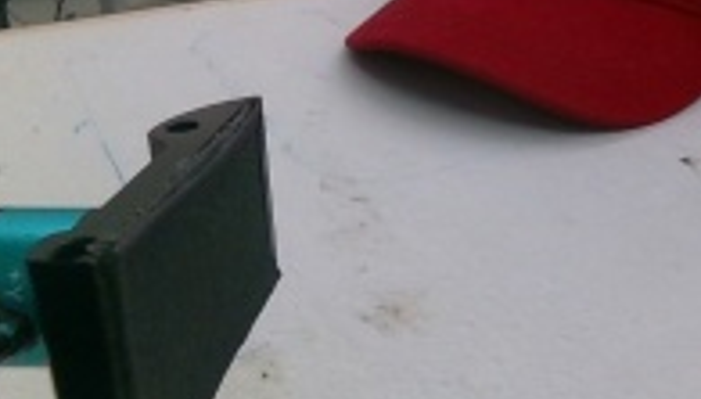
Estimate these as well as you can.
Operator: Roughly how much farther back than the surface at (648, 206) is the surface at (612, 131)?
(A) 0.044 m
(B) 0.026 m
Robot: (A)
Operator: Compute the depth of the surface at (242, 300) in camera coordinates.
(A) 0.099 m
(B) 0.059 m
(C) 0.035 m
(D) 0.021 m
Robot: (A)
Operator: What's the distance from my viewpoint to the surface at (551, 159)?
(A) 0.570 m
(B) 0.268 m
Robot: (B)
